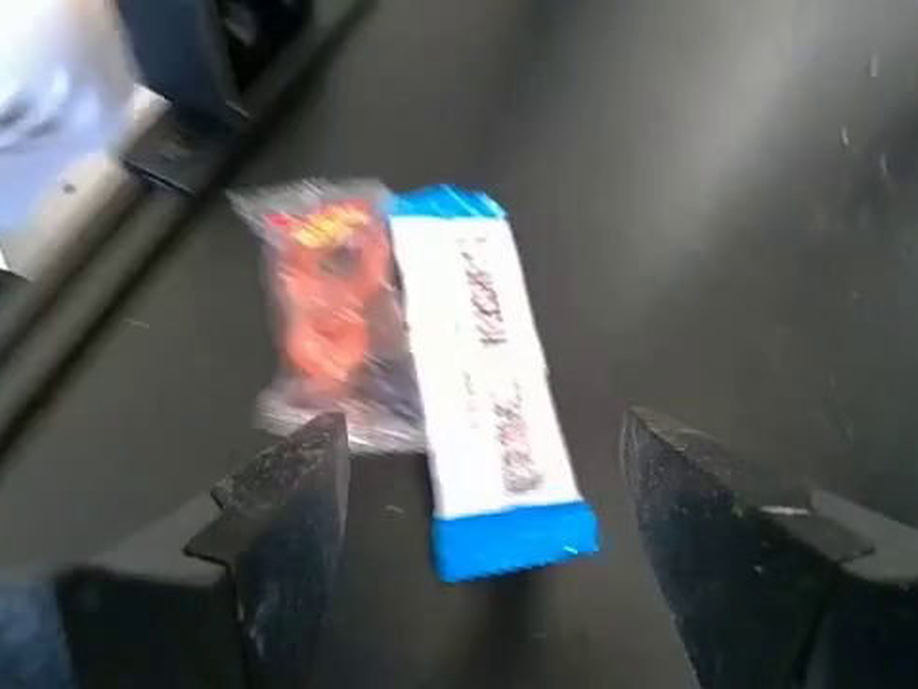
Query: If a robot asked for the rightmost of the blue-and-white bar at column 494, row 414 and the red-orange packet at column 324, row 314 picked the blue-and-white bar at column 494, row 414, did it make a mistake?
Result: No.
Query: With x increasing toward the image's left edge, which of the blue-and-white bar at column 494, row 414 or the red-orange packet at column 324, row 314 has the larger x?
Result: The red-orange packet.
